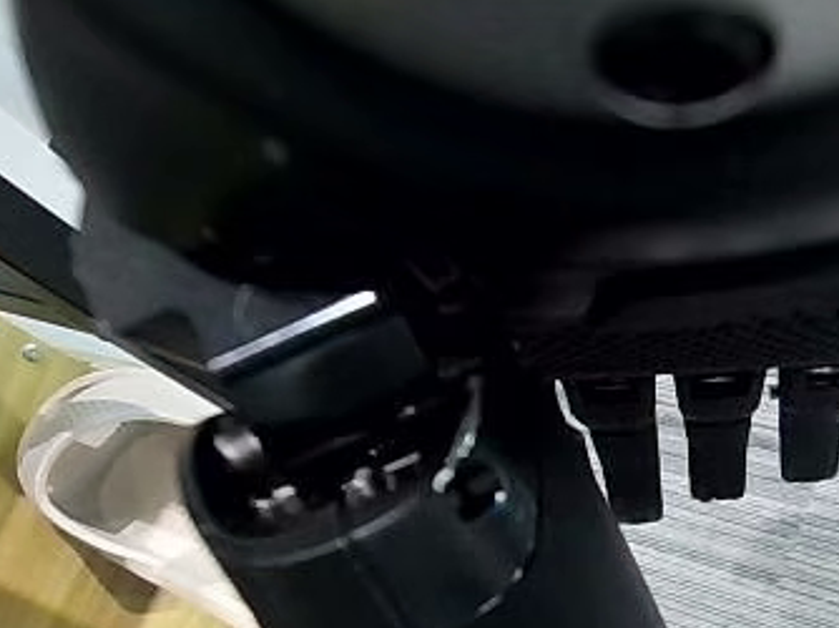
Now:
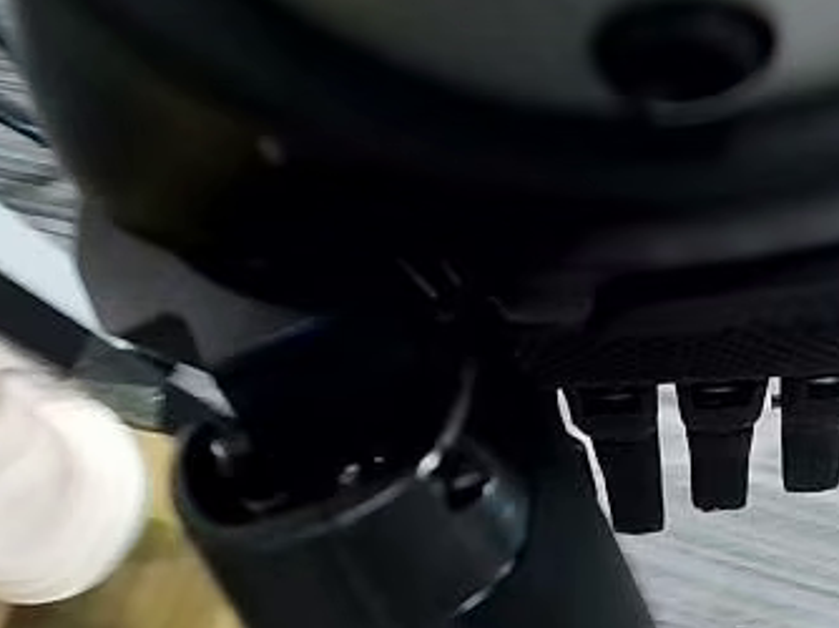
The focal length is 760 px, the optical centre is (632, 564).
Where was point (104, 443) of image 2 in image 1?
hidden
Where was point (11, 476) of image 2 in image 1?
hidden
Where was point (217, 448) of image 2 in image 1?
on the gripper
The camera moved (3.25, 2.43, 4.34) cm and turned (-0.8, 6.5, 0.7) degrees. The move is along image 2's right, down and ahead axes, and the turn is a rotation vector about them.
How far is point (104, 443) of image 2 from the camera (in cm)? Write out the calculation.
Same point in image 1: hidden, so can't triangulate
Depth ≈ 31.6 cm
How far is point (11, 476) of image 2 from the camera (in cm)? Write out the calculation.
Same point in image 1: hidden, so can't triangulate
Depth ≈ 31.5 cm
